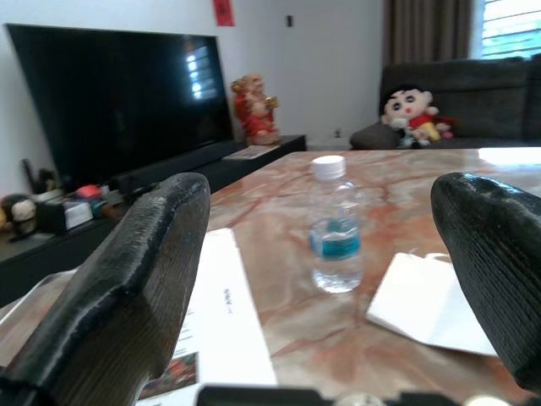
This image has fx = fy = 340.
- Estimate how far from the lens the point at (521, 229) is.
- 0.063 m
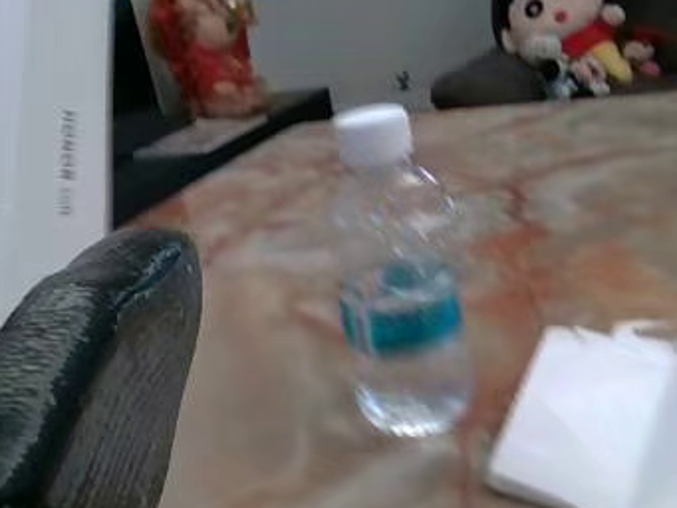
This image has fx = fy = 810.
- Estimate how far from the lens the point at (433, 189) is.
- 0.308 m
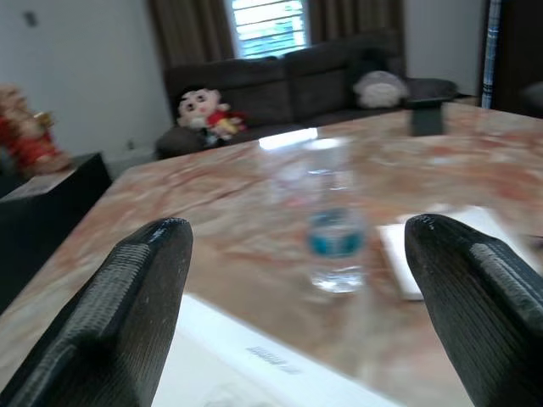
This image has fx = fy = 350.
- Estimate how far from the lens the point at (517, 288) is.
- 0.060 m
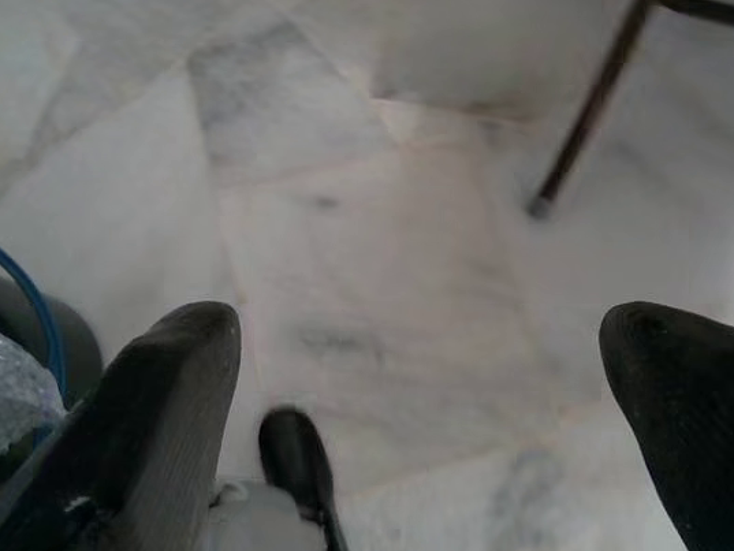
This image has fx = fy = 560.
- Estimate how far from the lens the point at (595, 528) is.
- 0.606 m
